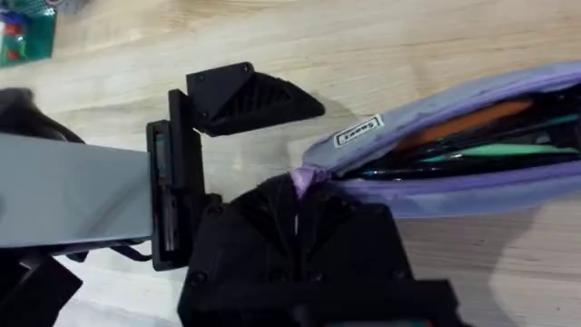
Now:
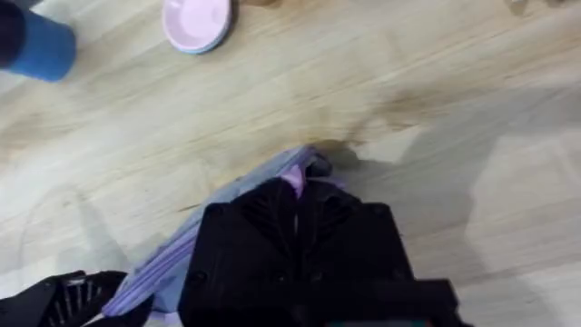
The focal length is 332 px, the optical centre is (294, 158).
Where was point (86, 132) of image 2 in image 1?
[280, 13]
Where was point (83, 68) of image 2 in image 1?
out of view
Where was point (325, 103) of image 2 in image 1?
out of view
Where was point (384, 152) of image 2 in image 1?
out of view
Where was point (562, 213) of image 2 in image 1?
out of view
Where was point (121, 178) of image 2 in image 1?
[305, 67]
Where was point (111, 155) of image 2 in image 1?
[301, 42]
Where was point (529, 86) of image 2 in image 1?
out of view
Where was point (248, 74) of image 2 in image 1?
out of view
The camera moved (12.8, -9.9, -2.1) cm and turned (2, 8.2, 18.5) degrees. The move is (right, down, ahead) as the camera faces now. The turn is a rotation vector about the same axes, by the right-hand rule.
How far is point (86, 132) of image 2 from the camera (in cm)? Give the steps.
In image 1: (280, 13)
Lens distortion: small
Corrected for the turn = (280, 13) rotated by (-2, -8.2, -18.5) degrees = (189, 43)
Shift in x = 189 - 86 = 103 px
Pixels from centre = 189 - 294 = -105 px
Depth = (focal length * move right - pixels from centre * move ahead) / shift = (332 * 12.8 - (-105) * (-2.1)) / 103 = (4249.6 - 220.5) / 103 = 4029.1 / 103 = 39.1 cm
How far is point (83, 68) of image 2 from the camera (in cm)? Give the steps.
In image 1: out of view, so can't triangulate
Estimated depth: about 40.2 cm
